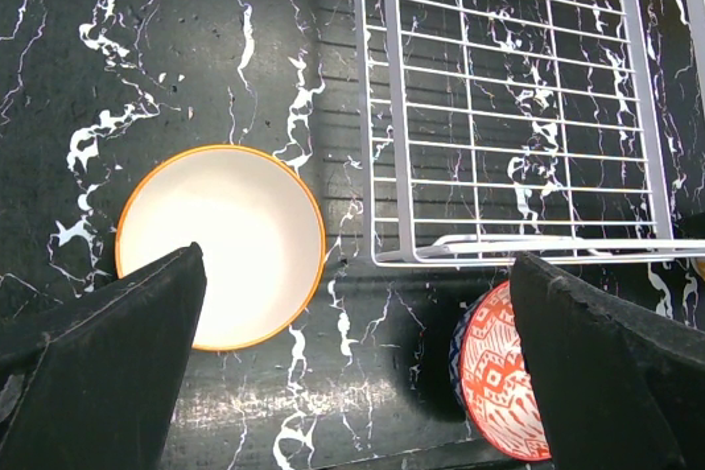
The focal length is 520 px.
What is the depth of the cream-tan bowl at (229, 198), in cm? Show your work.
Real size ≈ 11.0 cm
Opposite edges: (152, 172), (299, 312)
Size in pixels = sqrt((299 - 152)^2 + (312 - 172)^2) = 203 px
Distance = focal length * real size / size in pixels = 520 * 11.0 / 203 = 28.2 cm
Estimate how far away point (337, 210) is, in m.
0.363
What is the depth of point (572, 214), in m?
0.444
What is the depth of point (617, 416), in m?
0.086
